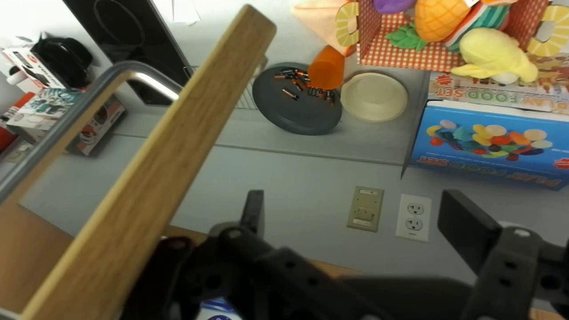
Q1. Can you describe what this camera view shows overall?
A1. The view looks down on a light grey surface holding a dark plate, a pale bowl, a tipped orange cup with small cylindrical items spilling out, and colorful toy food by a blue box. A wooden bar and a curved metal bar cross the left side, and black gripper fingers show at the bottom. Two wall plates, one tan and one white, are also visible.

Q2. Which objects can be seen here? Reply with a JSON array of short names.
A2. ["dark plate", "orange cup", "small cylindrical items", "pale bowl", "toy food", "checked basket", "blue box", "tan wall plate", "white electrical outlet", "wooden bar", "curved metal bar", "black gripper"]

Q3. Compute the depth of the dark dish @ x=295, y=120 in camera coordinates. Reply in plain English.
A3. It's about 97.8 centimeters away.

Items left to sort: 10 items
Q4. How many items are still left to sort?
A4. There are 10 items left to sort.

